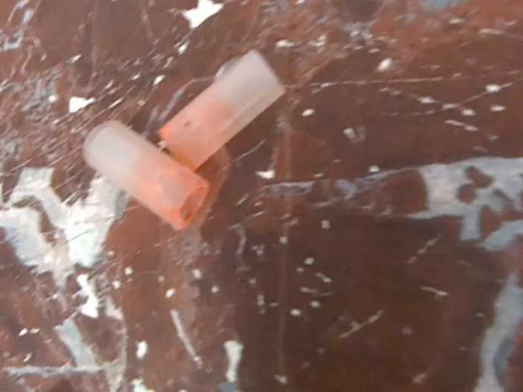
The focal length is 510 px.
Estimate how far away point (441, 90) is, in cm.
14.3
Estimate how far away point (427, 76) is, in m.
0.145
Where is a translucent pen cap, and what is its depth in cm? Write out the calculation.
Position in the image: (246, 86)
Endpoints: (171, 152), (269, 65)
Span in the image = sqrt((269 - 171)**2 + (152 - 65)**2) = 131 px
True span ~ 3.6 cm
Depth = focal length * true span / span in the image = 510 * 3.6 / 131 = 14.0 cm
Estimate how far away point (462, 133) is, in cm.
14.0
